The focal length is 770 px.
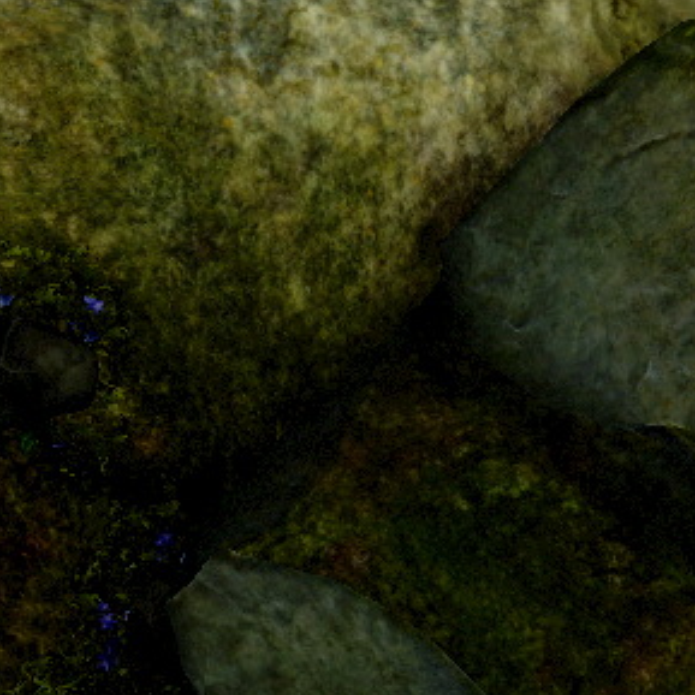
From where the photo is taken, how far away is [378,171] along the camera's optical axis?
5.52m

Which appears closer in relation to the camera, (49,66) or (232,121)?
(49,66)

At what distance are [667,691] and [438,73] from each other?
4.19 metres

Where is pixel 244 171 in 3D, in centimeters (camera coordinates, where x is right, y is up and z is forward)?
(-68, 110, 526)

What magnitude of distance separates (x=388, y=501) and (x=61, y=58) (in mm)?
3345

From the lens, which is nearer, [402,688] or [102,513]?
[402,688]

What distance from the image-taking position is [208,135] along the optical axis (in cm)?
524

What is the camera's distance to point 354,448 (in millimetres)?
4587

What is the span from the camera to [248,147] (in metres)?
5.31

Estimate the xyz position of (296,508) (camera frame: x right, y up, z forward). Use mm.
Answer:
(-285, -927, 4212)

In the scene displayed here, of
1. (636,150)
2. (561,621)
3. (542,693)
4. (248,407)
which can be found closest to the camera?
(542,693)

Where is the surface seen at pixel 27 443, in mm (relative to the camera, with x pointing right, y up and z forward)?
(-1710, -539, 4045)

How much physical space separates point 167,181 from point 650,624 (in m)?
3.85

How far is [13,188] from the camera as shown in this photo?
457 cm

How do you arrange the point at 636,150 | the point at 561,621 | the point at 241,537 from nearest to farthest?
the point at 561,621
the point at 241,537
the point at 636,150

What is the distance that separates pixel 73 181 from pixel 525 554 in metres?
3.44

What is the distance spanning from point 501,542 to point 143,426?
88.3 inches

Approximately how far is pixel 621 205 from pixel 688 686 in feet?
8.76

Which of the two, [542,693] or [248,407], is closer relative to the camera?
[542,693]

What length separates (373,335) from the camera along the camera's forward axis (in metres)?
5.59

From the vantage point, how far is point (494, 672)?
3.55 metres

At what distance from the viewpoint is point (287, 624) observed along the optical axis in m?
4.08

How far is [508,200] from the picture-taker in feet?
17.1
